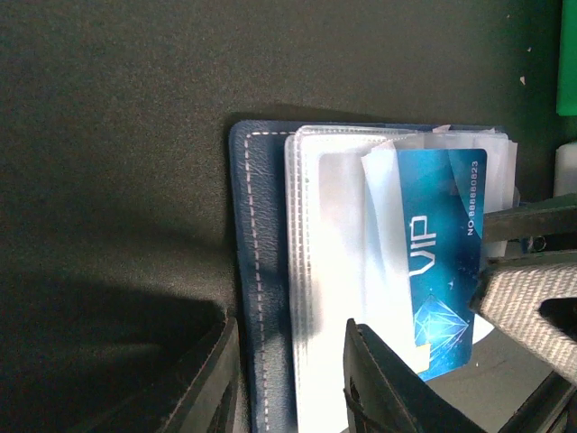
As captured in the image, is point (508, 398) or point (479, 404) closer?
point (479, 404)

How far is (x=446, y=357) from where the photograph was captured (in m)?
0.14

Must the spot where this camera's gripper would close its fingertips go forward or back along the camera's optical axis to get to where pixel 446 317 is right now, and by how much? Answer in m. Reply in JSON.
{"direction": "forward", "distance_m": 0.034}

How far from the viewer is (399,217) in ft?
0.37

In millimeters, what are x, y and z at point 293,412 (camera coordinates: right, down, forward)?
(1, 57, 104)

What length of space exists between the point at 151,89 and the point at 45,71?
0.02 metres

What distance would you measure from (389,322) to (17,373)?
0.326ft

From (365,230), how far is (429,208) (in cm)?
2.7

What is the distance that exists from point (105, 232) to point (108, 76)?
1.29 inches

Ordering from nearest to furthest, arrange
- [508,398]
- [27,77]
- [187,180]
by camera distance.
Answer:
1. [27,77]
2. [187,180]
3. [508,398]

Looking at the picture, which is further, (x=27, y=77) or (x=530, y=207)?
(x=530, y=207)

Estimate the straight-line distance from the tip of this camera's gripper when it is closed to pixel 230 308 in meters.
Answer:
0.02

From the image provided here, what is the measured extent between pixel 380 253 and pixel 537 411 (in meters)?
0.28

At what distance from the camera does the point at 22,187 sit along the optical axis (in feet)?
0.22

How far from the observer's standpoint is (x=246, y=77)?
0.09m

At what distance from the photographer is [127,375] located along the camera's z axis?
0.08 meters

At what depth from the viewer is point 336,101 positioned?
11.2 cm

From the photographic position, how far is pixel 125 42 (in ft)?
0.24

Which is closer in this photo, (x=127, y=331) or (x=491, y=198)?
(x=127, y=331)

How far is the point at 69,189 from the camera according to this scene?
0.07m

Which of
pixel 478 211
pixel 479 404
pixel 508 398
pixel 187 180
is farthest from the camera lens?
pixel 508 398

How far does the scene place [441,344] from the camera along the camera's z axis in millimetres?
131

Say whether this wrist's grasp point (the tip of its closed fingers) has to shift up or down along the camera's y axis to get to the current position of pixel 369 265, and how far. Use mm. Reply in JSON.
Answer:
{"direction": "up", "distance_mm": 19}

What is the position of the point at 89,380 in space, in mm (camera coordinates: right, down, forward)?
(-44, 35, 77)

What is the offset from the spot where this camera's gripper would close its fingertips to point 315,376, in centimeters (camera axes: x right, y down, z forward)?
(0.7, 1.2, 0.7)

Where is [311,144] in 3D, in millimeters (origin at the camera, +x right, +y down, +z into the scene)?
(6, -20, 93)

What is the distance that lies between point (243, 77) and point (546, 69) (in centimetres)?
21.4
